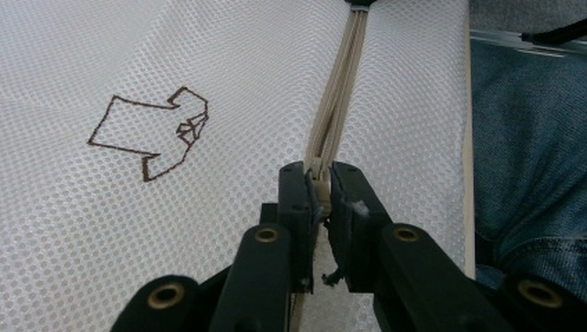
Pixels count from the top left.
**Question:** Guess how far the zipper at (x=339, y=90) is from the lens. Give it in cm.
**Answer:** Looks like 17.6 cm.

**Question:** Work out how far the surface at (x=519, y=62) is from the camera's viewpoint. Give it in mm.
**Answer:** The surface at (x=519, y=62) sits about 238 mm away.

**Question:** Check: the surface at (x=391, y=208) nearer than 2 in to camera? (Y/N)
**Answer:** N

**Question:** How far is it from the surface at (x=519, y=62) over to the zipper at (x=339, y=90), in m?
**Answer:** roughly 0.170 m

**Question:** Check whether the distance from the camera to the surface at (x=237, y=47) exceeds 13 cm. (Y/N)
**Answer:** Y

